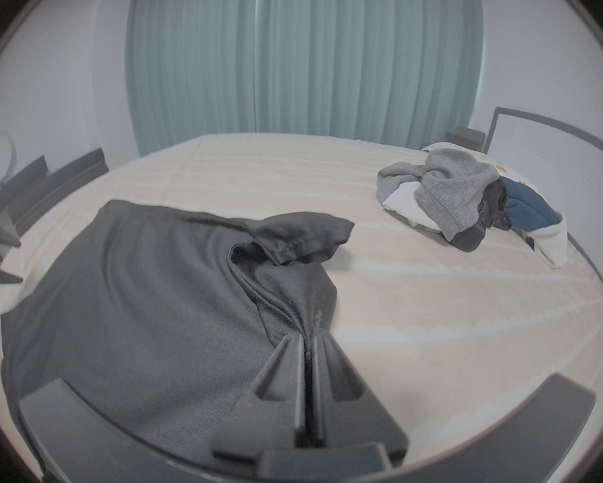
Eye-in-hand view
Q1. If I'm looking through this camera, how far away is point column 181, row 286, in cm? Roughly is fine. Just the number.
A1. 13

Q2. Along the optical axis, what's the offset from point column 285, row 311 to point column 338, row 224, in cm? Roughly is fine. Just the number.
A2. 5

Q3. Between point column 333, row 194 and point column 155, row 304, which is further from where the shot was taken?
A3. point column 333, row 194

Q4. Depth-wise, which is further back, point column 261, row 161 or point column 187, row 301?
A4. point column 261, row 161

Q5. Please compute the straight-line distance between point column 181, row 286 and point column 338, row 224. I need it in cm. Roughly is fine. Just the number.
A5. 15

Q6. From point column 333, row 194, how far is point column 261, row 161, in cm? Roughly is fine. Just the number.
A6. 26

